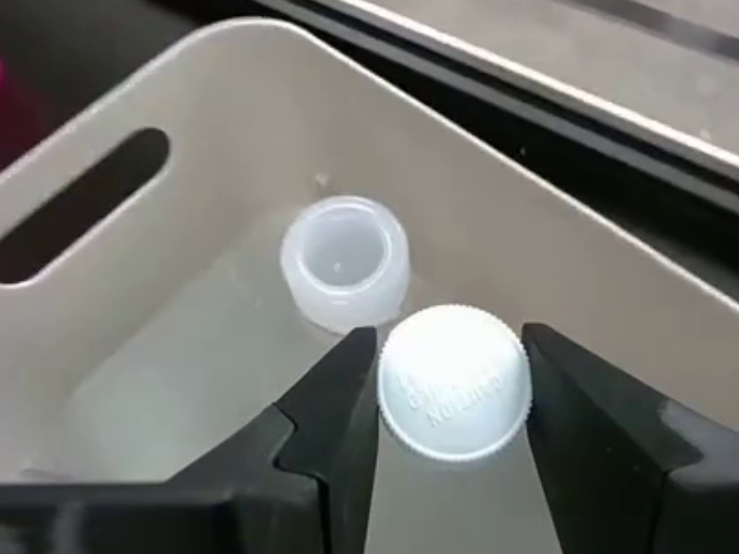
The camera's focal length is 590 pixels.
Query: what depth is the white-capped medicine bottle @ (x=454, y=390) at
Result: 9.4 cm.
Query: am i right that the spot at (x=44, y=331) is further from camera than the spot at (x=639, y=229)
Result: No.
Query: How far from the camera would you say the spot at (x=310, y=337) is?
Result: 20.7 cm.
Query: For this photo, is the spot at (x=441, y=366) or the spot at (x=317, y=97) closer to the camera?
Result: The spot at (x=441, y=366).
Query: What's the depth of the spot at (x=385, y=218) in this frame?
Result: 15.4 cm.
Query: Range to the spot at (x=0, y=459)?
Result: 17.5 cm.
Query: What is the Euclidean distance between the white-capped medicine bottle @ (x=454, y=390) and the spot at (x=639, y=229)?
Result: 15.0 cm.
